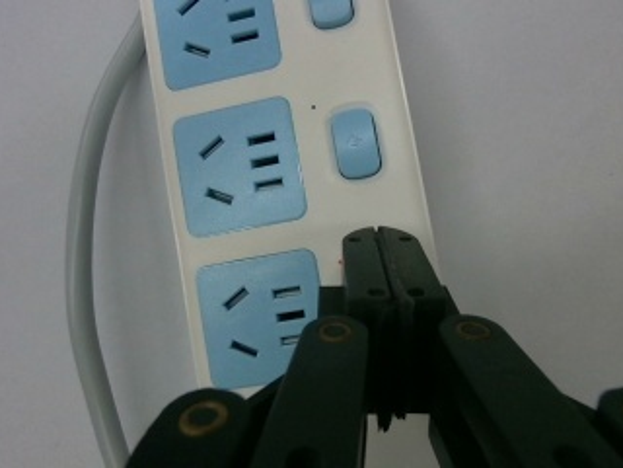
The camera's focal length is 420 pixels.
[INFO] nearest pick (the switch located at (355, 143), the spot at (489, 285)): switch located at (355, 143)
[INFO] the power strip located at (398, 147) depth (from camera) (cm): 11
[INFO] deeper of the spot at (402, 155) and the spot at (108, 246): spot at (108, 246)
